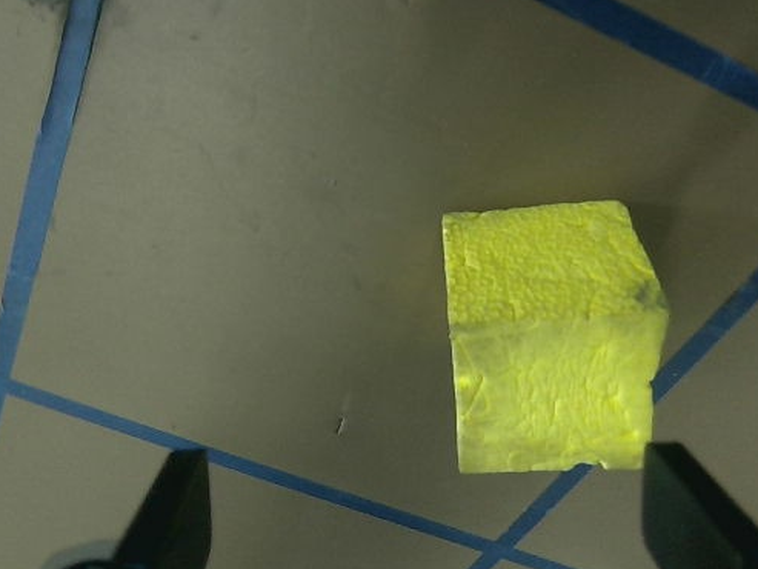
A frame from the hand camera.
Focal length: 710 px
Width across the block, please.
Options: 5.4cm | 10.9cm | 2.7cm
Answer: 5.4cm
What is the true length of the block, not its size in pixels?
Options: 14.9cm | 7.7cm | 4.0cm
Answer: 7.7cm
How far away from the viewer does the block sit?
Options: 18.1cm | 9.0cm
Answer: 18.1cm
